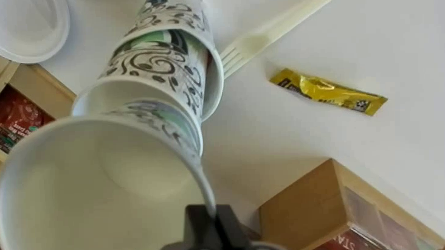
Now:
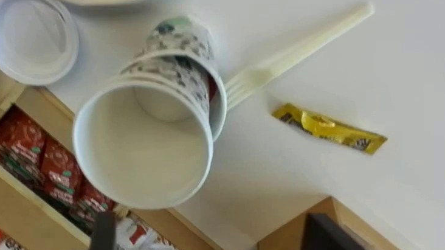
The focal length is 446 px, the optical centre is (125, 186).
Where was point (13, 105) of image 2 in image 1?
[7, 85]
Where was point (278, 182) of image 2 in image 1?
[278, 148]
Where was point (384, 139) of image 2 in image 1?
[384, 100]
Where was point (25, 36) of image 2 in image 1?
[15, 14]
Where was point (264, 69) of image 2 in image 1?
[260, 35]
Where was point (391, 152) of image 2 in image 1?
[391, 113]
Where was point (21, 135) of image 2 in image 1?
[18, 115]
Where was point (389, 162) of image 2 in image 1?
[388, 122]
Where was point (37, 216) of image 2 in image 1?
hidden
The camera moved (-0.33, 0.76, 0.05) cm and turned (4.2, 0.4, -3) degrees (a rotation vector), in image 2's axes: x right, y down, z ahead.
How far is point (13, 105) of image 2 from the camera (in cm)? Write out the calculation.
In image 1: (7, 85)
Lens distortion: small
Without the rotation = (7, 85) rotated by (-4.2, -0.4, 3) degrees = (10, 113)
Shift in y = 113 − 105 = 8 px, too small to triangulate
Depth ≈ 44.0 cm
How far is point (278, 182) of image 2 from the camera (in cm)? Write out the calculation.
In image 1: (278, 148)
Lens distortion: small
Without the rotation = (278, 148) rotated by (-4.2, -0.4, 3) degrees = (275, 189)
Shift in y = 189 − 182 = 7 px, too small to triangulate
Depth ≈ 49.4 cm
